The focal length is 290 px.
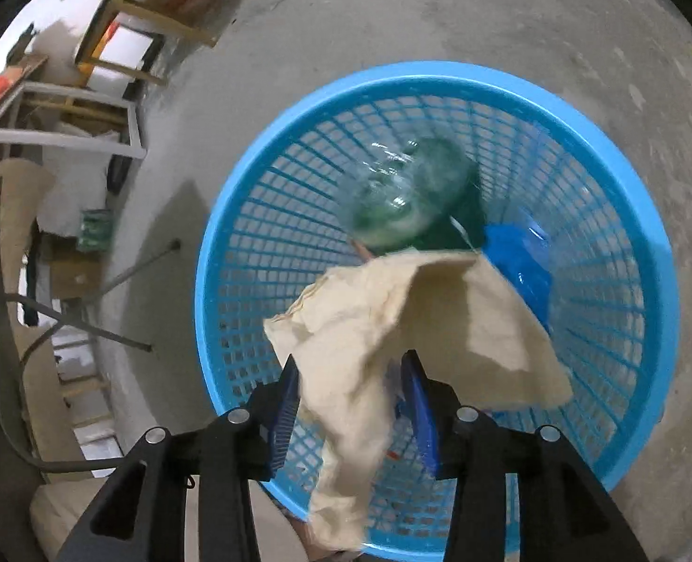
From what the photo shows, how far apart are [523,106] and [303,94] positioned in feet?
1.308

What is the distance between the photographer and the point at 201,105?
0.549 meters

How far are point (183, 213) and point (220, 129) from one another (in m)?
0.203

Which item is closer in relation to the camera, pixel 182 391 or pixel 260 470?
pixel 260 470

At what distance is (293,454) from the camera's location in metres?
0.146

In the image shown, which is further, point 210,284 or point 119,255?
point 119,255

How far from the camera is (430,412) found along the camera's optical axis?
72 mm

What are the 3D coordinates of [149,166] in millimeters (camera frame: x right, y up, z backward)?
(-621, 367, -707)

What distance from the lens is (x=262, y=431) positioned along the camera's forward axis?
0.224ft

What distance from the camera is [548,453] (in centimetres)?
4.6

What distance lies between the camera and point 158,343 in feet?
2.129

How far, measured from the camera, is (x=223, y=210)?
137mm

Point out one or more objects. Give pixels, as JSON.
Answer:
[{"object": "green bottle", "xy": [413, 197]}, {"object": "blue basket", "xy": [654, 262]}, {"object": "cream cloth", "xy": [400, 319]}]

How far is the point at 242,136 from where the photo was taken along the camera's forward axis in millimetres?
451

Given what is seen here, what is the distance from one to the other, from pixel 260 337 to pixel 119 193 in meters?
1.231

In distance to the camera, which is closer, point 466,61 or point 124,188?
point 466,61

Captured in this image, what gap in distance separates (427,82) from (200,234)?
536 millimetres

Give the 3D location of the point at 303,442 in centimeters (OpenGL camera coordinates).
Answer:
(-2.5, -9.4, -14.9)
